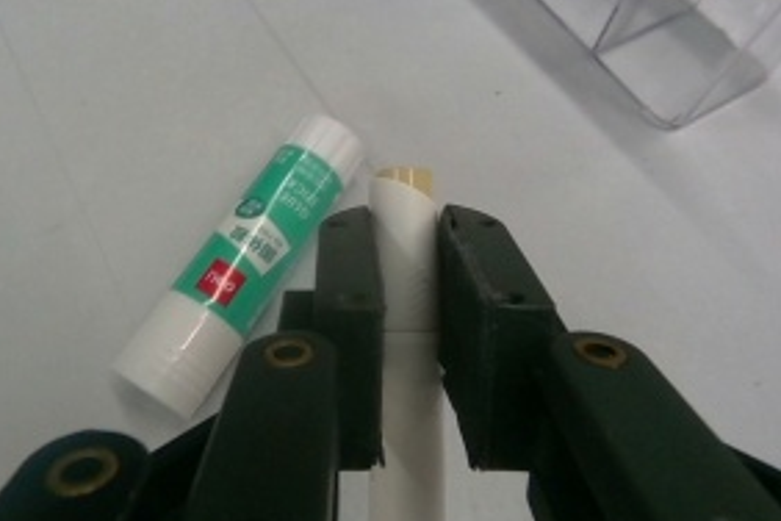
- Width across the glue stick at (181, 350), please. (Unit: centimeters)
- 2.3 cm
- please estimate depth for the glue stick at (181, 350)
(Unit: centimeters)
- 15.4 cm
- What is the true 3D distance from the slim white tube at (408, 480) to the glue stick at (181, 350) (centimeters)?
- 8.7 cm
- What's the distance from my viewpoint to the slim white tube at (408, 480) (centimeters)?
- 8.5 cm
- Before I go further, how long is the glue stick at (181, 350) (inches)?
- 3.7 in
